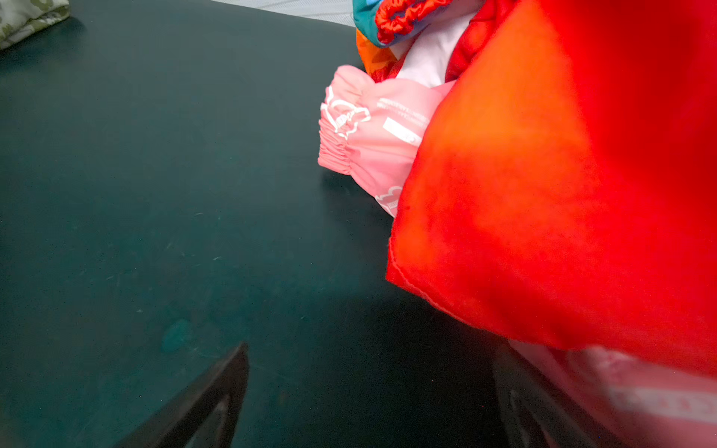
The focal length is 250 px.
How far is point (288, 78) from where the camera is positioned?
0.890 ft

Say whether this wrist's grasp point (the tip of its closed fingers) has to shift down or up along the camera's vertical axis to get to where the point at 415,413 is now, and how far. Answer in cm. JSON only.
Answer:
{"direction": "down", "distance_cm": 4.6}

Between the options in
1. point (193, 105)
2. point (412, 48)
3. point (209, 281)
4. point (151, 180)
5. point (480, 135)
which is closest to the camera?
point (480, 135)

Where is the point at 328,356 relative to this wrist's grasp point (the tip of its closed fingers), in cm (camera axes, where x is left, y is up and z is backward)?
(1.8, -2.2, -4.7)

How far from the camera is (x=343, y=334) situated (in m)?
0.148

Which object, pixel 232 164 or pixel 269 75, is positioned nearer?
pixel 232 164

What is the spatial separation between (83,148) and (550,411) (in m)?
0.307

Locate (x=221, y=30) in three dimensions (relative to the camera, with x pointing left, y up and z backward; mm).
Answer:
(172, 214, -307)

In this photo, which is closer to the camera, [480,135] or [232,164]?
[480,135]

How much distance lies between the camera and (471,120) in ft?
0.335

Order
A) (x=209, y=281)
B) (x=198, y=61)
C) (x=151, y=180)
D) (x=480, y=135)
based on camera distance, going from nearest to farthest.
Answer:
(x=480, y=135) < (x=209, y=281) < (x=151, y=180) < (x=198, y=61)

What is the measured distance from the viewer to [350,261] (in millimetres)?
172

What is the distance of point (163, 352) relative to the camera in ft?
0.436

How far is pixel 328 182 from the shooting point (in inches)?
8.06

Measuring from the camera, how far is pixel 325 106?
159 mm

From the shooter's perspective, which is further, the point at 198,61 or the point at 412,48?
the point at 198,61

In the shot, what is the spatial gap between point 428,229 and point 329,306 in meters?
0.084

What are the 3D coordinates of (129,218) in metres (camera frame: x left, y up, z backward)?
(0.156, 0.000, -0.169)

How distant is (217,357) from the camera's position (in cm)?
13.5

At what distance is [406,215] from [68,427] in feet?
0.584

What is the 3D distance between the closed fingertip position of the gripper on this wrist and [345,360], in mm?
53

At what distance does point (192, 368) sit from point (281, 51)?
308 mm

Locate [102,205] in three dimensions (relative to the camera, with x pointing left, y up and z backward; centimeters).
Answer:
(17.7, 0.8, -17.1)

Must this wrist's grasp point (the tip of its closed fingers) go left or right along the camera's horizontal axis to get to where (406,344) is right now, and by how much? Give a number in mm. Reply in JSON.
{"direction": "right", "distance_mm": 27}

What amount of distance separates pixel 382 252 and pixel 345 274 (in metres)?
0.030

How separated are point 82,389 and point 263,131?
188 millimetres

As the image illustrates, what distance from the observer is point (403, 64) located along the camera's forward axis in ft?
0.737
